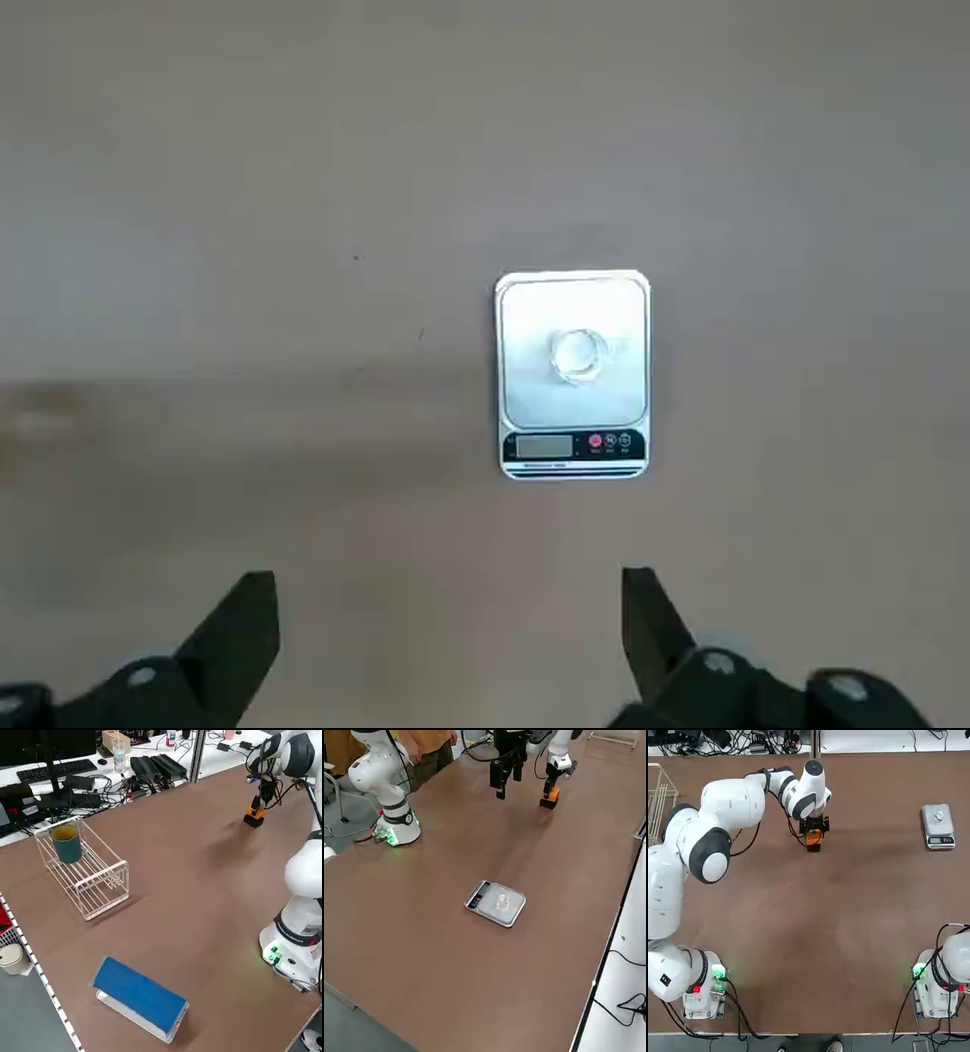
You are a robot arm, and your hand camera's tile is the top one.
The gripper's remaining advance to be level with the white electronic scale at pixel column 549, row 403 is 40.5 centimetres.
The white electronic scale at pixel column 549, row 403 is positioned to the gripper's right.
